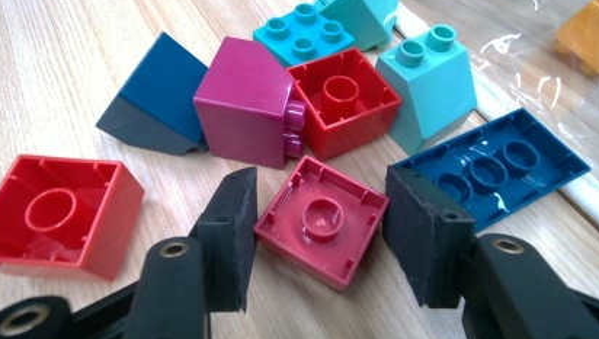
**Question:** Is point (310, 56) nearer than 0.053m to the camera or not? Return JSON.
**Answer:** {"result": false}

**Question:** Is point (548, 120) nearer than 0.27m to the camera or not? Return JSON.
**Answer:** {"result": true}

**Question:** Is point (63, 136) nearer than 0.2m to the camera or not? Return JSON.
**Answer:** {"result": true}

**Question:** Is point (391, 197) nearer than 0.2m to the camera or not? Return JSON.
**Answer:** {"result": true}

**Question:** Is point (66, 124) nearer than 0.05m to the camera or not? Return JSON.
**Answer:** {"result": false}

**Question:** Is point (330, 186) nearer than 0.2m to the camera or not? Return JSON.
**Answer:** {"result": true}

